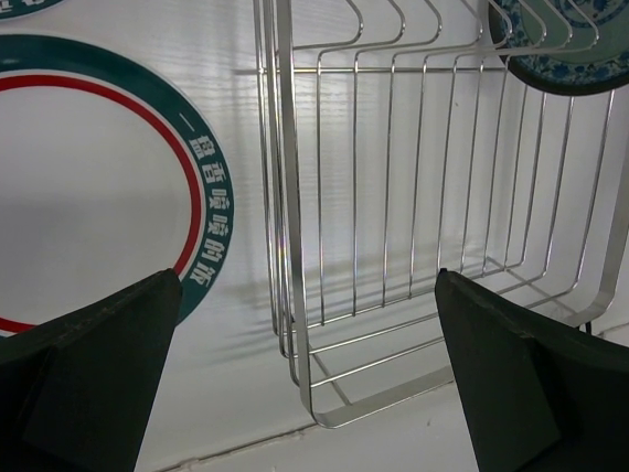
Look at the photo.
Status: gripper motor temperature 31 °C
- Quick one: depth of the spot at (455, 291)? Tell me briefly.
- Roughly 0.125 m.
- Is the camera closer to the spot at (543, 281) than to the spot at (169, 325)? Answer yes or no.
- no
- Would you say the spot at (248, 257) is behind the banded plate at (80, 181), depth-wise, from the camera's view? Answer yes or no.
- yes
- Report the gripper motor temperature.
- The gripper motor temperature is 31 °C.
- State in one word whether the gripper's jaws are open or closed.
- Open
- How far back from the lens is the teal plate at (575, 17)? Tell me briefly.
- That's 0.306 m.
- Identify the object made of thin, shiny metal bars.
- It is a wire rack.
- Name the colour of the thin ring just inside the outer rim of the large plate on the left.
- The thin ring is red.
